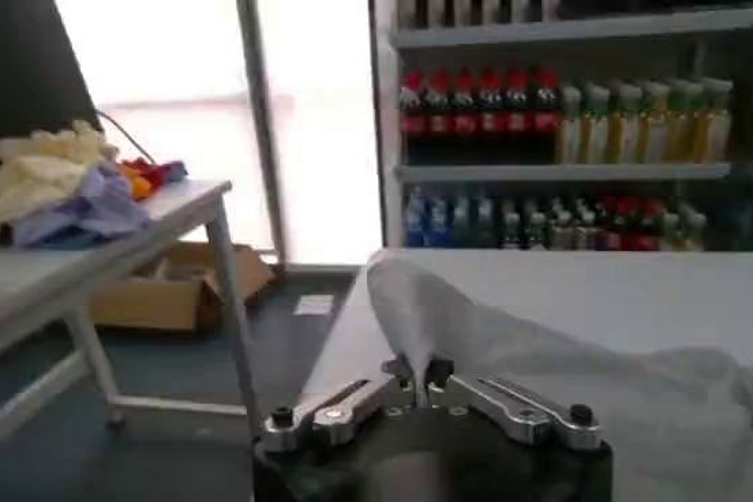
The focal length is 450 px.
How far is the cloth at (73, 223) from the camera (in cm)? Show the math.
True size ~ 17.4 cm
Edges: (38, 246), (130, 189)
Size in the image = sqrt((130 - 38)**2 + (246 - 189)**2) = 108 px
Distance = focal length * true size / size in the image = 450 * 17.4 / 108 = 72.5 cm
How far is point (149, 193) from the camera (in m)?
0.929
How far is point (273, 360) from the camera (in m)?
1.711
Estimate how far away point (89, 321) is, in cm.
130.0
